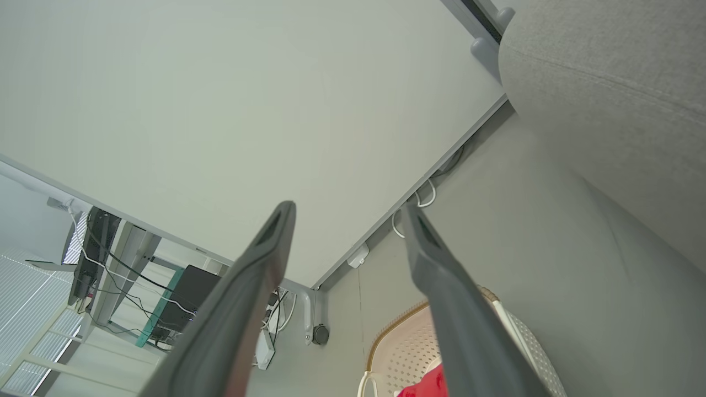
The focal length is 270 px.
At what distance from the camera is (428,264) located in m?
0.078

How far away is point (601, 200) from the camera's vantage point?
1.509 feet

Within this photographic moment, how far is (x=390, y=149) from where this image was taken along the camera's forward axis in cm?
74.8

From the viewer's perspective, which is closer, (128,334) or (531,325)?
(531,325)

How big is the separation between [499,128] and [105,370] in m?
3.328

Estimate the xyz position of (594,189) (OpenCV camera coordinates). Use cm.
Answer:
(45.2, -1.4, 48.0)

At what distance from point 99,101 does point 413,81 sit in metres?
0.757

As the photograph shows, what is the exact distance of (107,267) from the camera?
1.035 metres

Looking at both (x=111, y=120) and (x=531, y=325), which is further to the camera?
(x=111, y=120)

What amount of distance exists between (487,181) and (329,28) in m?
0.532

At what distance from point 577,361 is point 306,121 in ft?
2.300

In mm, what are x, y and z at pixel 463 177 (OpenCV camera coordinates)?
(328, -55, 774)

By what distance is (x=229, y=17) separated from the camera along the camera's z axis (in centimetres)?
55.5

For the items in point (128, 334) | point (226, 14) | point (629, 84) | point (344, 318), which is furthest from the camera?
point (128, 334)

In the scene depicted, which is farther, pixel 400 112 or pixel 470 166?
pixel 470 166

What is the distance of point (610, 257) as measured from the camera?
1.340 feet

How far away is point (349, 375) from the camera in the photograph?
0.753 metres

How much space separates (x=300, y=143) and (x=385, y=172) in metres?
0.257

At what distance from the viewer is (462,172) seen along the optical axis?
790 mm

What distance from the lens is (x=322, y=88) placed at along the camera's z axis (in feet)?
2.129

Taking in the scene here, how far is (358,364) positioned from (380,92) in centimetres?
73.4

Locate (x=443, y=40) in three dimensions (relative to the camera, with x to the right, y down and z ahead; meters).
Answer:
(0.215, -0.360, 0.611)

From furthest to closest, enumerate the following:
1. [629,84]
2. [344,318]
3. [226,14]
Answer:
[344,318]
[226,14]
[629,84]
